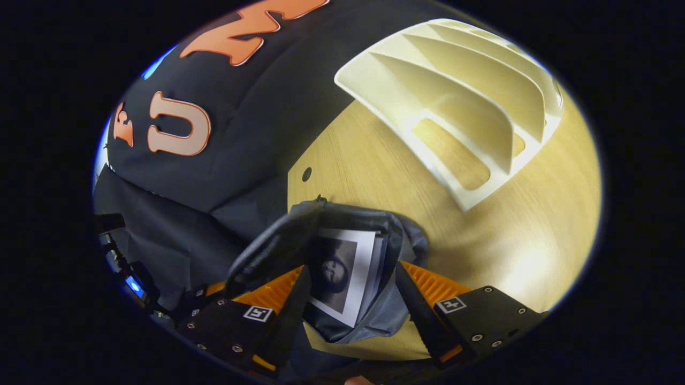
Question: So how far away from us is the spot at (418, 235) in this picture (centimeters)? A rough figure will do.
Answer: Roughly 21 cm from the viewpoint.

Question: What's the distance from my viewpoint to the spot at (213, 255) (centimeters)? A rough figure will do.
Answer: The spot at (213, 255) sits about 53 cm away.

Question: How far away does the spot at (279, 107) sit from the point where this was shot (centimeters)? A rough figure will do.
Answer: The depth is 43 cm.

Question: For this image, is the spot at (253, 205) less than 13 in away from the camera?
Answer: No.

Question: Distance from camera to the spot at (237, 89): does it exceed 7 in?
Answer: Yes.

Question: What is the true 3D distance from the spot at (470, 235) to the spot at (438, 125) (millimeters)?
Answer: I'd say 212 mm.

